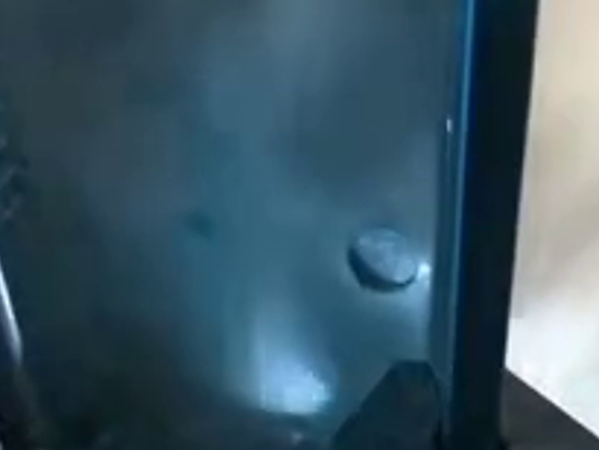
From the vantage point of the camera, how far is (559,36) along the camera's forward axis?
163mm

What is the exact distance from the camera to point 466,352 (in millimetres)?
79

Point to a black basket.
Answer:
[156, 150]

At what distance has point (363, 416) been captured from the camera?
0.09 metres

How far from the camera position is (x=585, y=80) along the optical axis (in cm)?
16.5

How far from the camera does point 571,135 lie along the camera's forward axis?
0.17 meters
